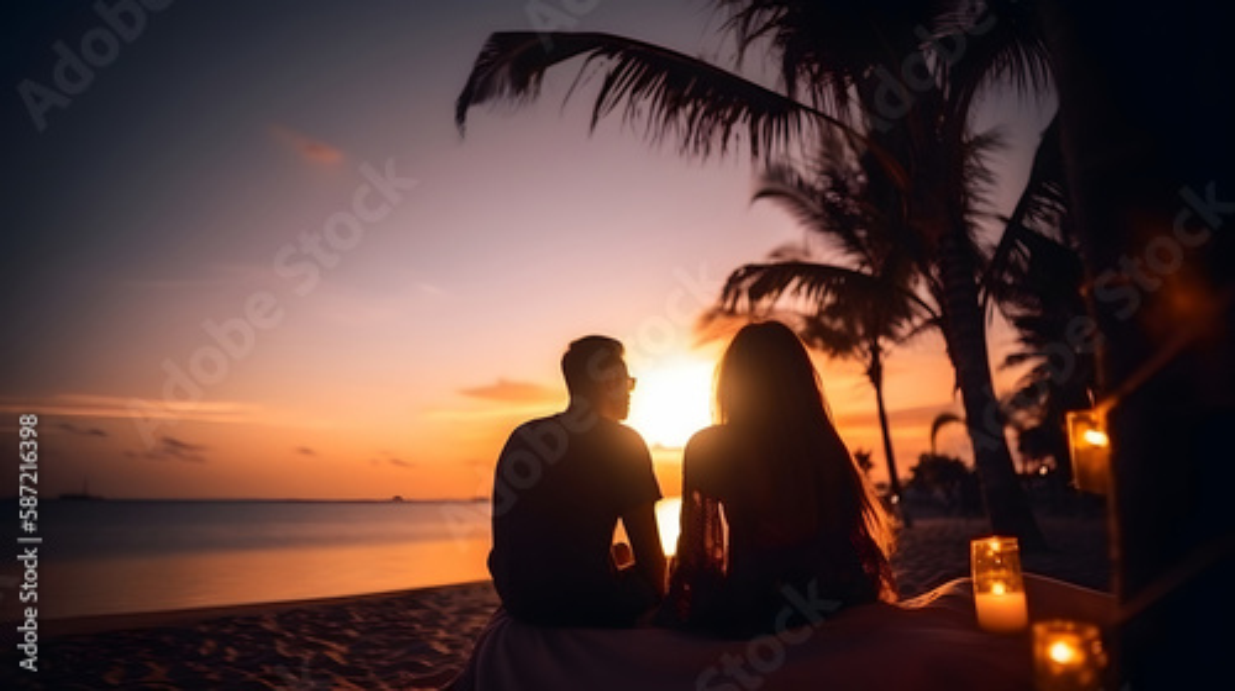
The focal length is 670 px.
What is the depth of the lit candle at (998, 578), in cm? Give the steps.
Edges: (991, 536), (1004, 632)
Actual size ≈ 25.1 cm
Size in pixels = √((1004 - 991)² + (632 - 536)²) = 97 px
Depth = focal length × actual size / size in pixels = 670 × 25.1 / 97 = 173.4 cm
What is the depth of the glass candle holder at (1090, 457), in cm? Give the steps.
Edges: (1085, 409), (1094, 494)
Actual size ≈ 17.6 cm
Size in pixels = √((1094 - 1085)² + (494 - 409)²) = 85 px
Depth = focal length × actual size / size in pixels = 670 × 17.6 / 85 = 138.7 cm
